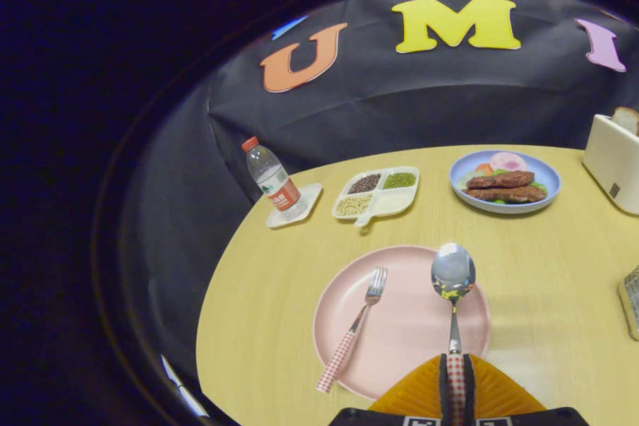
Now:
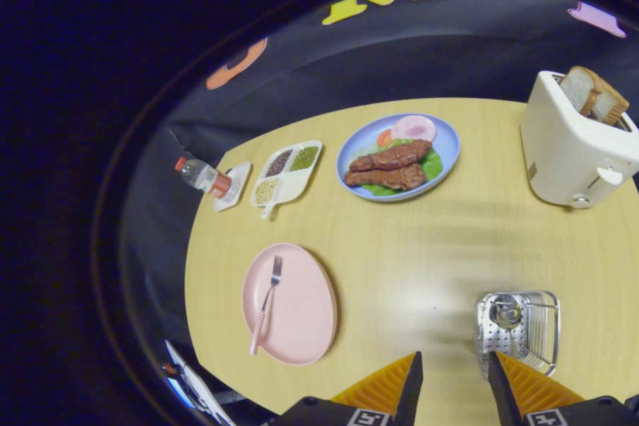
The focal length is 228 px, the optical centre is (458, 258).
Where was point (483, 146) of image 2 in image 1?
[567, 179]
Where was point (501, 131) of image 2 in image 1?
[570, 168]
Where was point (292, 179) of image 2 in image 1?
[390, 196]
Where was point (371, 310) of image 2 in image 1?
[522, 317]
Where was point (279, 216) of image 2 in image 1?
[375, 230]
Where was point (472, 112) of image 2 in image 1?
[544, 156]
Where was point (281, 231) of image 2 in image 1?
[381, 243]
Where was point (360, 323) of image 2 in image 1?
[511, 334]
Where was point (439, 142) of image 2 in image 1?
[535, 174]
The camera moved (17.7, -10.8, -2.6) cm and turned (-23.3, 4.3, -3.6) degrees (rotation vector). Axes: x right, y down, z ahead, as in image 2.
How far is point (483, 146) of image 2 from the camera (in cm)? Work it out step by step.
Same point in image 1: (567, 179)
Lens distortion: too large to triangulate
Estimated depth ≈ 35.4 cm
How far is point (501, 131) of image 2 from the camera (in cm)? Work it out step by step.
Same point in image 1: (570, 168)
Lens distortion: too large to triangulate
Estimated depth ≈ 36.4 cm
